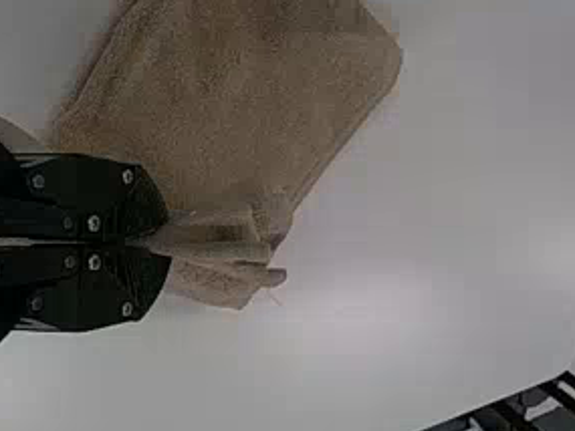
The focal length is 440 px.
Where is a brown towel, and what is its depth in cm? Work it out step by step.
Location: (231, 87)
Edges: (102, 51), (317, 174)
Apparent span = sqrt((317 - 102)^2 + (174 - 51)^2) = 248 px
Actual span: about 16.8 cm
Distance = focal length * actual span / apparent span = 440 * 16.8 / 248 = 29.8 cm
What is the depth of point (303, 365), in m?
0.43
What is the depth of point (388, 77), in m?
0.34
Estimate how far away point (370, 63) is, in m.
0.33
